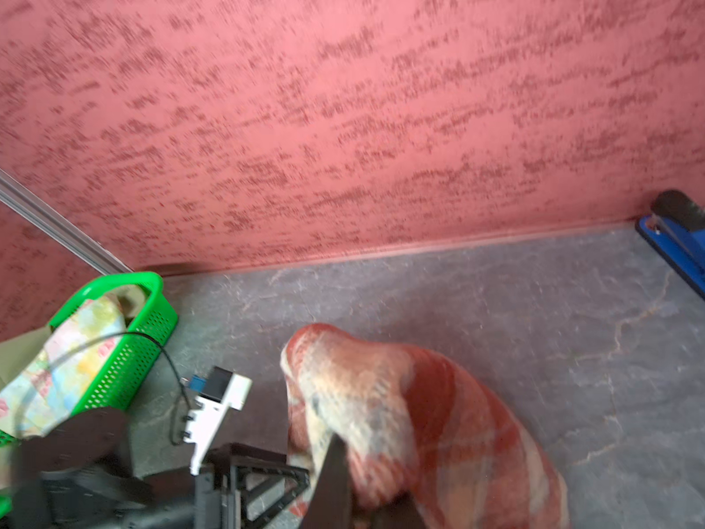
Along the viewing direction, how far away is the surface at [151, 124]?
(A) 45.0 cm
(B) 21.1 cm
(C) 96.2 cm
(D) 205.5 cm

A

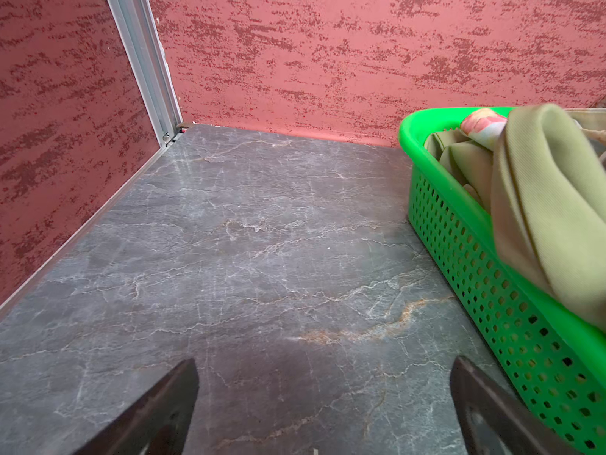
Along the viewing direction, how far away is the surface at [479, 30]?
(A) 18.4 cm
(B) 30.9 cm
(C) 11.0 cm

B

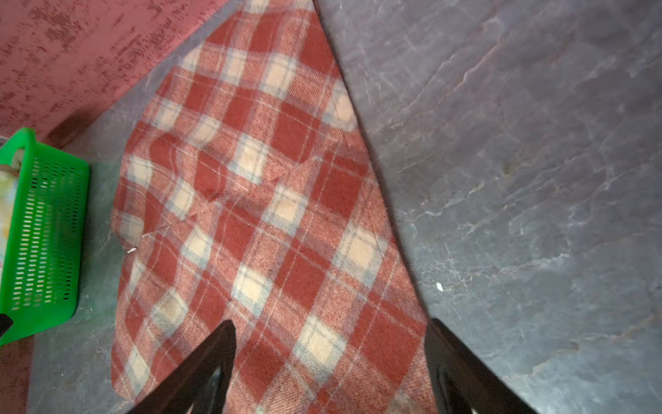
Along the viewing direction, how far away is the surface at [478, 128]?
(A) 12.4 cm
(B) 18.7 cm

B

